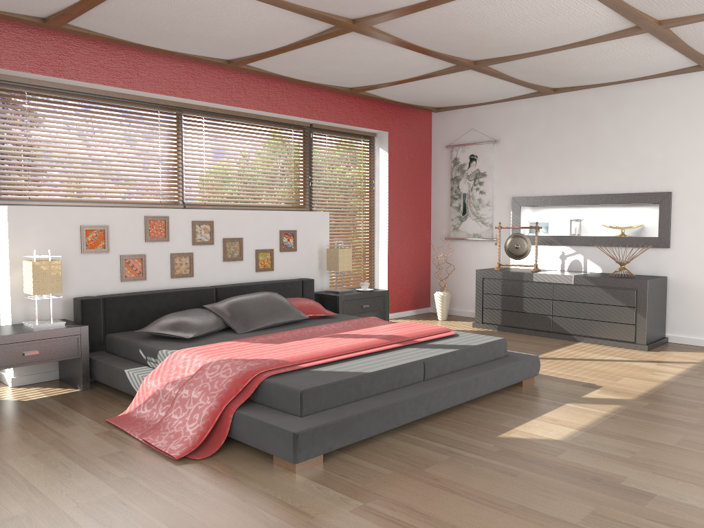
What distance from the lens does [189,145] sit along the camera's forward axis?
5.22m

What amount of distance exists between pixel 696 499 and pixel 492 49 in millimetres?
3197

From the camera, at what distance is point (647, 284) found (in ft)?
16.9

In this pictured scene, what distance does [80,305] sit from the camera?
4177 mm

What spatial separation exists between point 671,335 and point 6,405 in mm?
5333

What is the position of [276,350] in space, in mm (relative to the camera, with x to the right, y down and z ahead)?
(-430, 493, 3482)

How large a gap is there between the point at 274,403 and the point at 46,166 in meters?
2.71

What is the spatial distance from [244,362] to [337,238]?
3.48m

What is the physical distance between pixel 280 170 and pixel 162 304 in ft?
6.59

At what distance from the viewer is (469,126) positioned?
6971 millimetres

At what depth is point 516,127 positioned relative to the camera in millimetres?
6554

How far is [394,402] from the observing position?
308cm

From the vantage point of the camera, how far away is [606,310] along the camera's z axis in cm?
541

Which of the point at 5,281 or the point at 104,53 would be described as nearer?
the point at 5,281

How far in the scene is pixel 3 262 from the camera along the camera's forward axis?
4.09 metres

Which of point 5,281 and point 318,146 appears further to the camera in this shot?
point 318,146

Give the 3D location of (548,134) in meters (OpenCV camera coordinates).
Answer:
(2.04, -1.34, 6.30)

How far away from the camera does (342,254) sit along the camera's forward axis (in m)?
5.78

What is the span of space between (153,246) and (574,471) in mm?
3413

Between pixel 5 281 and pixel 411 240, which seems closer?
pixel 5 281

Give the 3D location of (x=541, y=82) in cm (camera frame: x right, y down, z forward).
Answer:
(171, -164, 550)

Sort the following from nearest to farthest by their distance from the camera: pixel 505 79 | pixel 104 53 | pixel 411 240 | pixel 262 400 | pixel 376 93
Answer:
1. pixel 262 400
2. pixel 104 53
3. pixel 505 79
4. pixel 376 93
5. pixel 411 240

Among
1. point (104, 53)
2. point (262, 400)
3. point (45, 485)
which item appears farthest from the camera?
point (104, 53)
